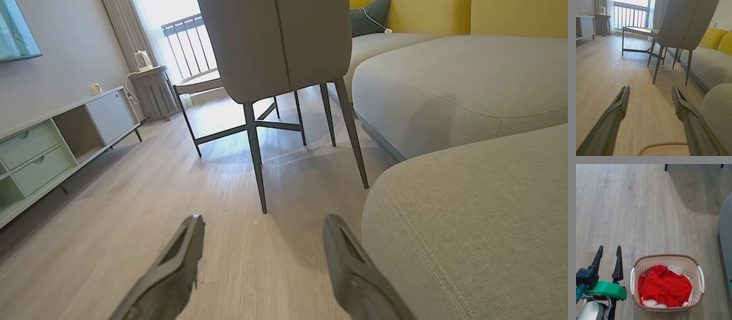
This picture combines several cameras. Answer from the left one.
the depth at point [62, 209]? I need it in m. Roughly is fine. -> 1.67 m
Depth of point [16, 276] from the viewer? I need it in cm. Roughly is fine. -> 112 cm
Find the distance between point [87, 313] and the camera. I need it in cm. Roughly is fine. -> 83 cm
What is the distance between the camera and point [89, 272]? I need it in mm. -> 1025 mm
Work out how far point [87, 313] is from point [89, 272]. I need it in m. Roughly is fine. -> 0.23 m
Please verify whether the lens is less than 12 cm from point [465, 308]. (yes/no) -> No
